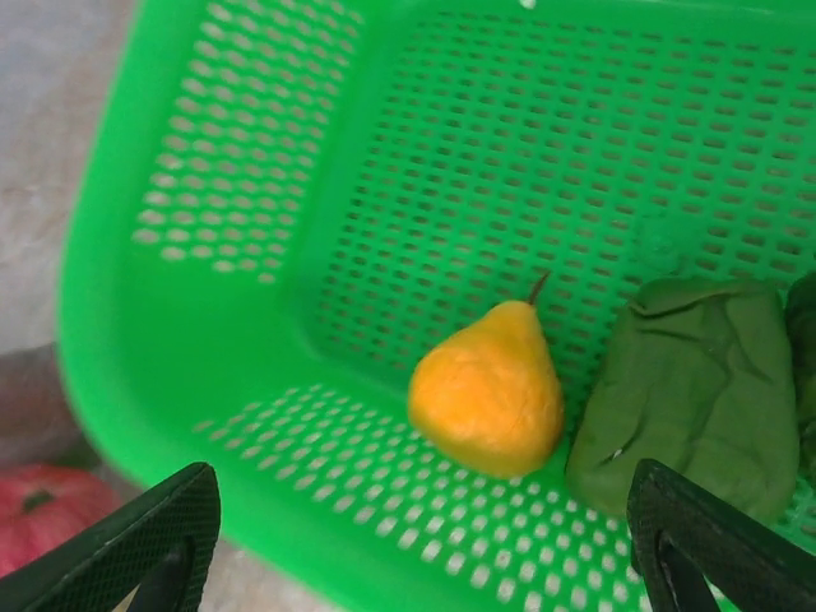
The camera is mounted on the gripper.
Prompt: Quick check: fingertips to the yellow-orange pear, along the approach axis, how far? Tell me briefly.
Response: 64mm.

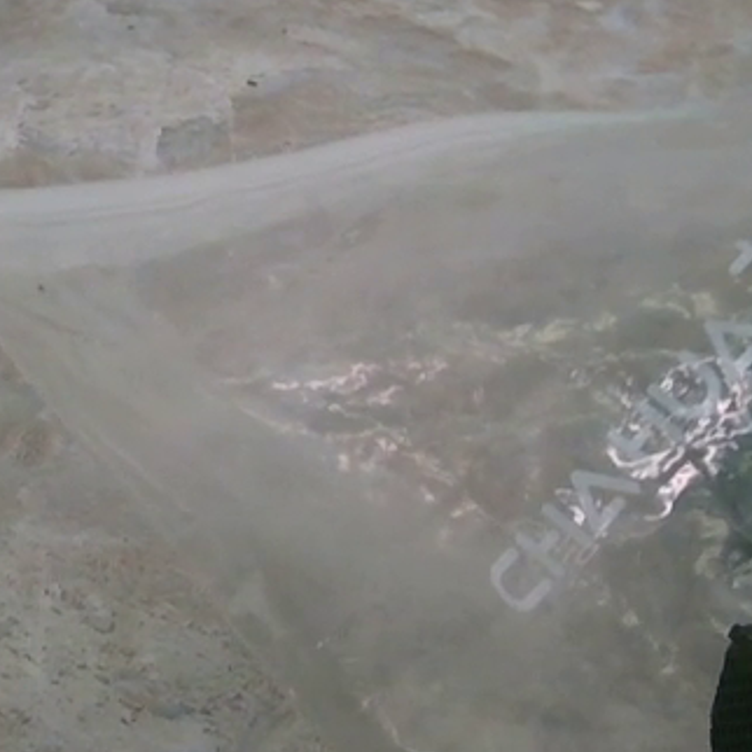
Prompt: Quick check: fingertips to the zip-top bag near <454, 409>, along the approach axis, how far? Tell me briefly.
Response: 83mm.

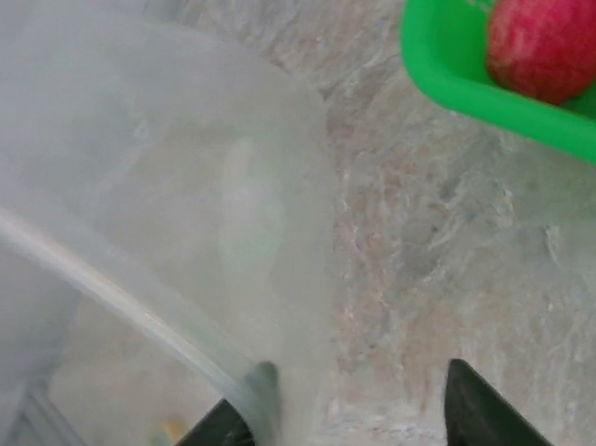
Prompt: Quick check: fingertips to the red apple near <559, 32>, along the approach axis, how far? Tell me briefly.
Response: 174mm.

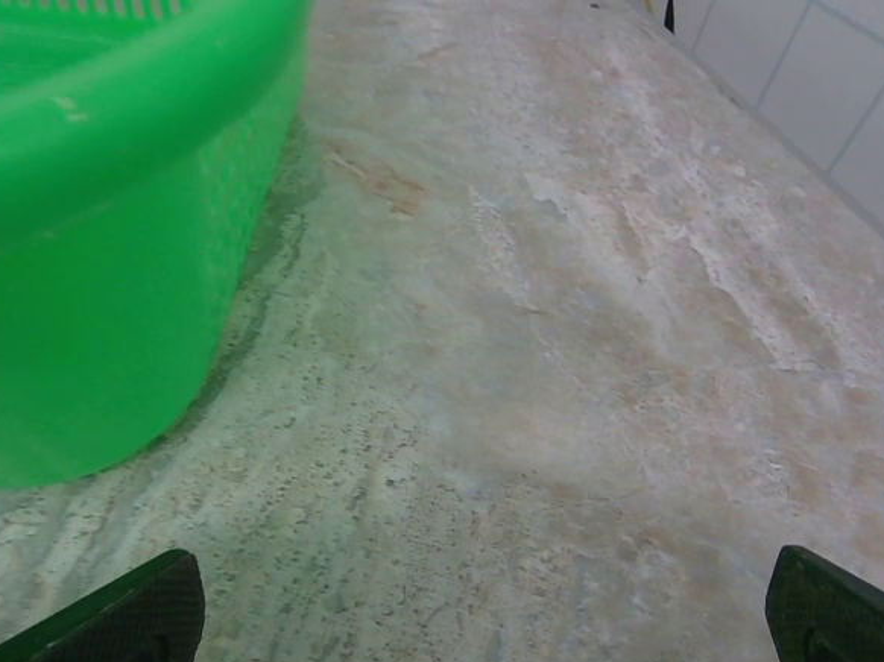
Prompt: Quick check: fingertips to the green basket near <102, 228>, along the approach axis, how far? Tell me briefly.
Response: 10mm.

